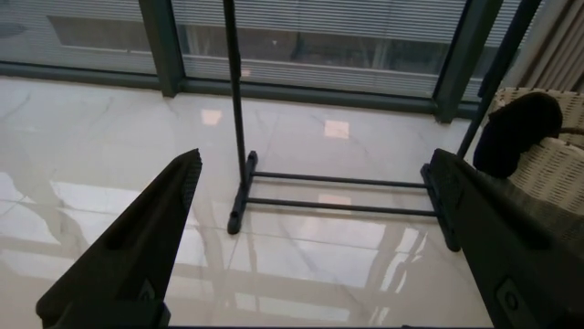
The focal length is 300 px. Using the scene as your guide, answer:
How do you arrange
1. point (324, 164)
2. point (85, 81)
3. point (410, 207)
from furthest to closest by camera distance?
point (85, 81) > point (324, 164) > point (410, 207)

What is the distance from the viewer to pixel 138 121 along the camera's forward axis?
1.42 metres

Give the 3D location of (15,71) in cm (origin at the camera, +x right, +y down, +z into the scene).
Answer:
(-156.5, -55.2, 169.5)

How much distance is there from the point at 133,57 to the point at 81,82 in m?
0.35

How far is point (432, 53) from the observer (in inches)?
57.85

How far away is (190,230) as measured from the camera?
94.6 centimetres

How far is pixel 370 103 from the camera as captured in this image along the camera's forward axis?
62.61 inches

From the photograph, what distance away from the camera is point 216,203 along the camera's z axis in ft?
3.44

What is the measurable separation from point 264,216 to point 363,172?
46.2 cm

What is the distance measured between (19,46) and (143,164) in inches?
49.80

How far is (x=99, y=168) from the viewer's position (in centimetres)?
114.5

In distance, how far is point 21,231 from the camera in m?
0.89

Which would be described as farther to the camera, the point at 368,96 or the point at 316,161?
the point at 368,96

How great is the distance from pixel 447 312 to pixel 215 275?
63.7 cm

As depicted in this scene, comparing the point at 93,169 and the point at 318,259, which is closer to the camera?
the point at 318,259

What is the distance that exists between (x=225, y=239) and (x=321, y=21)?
1119 millimetres

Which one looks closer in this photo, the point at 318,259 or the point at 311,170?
the point at 318,259

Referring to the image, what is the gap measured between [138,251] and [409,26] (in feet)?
5.20

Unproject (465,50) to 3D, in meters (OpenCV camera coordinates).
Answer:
(0.789, -0.523, 1.318)

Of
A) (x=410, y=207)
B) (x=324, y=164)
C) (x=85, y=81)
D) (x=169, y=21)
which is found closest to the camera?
(x=410, y=207)

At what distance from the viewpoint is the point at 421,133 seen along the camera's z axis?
4.756ft

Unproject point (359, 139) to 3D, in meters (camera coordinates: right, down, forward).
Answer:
(0.326, -0.132, 1.394)

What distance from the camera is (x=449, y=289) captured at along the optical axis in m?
0.84
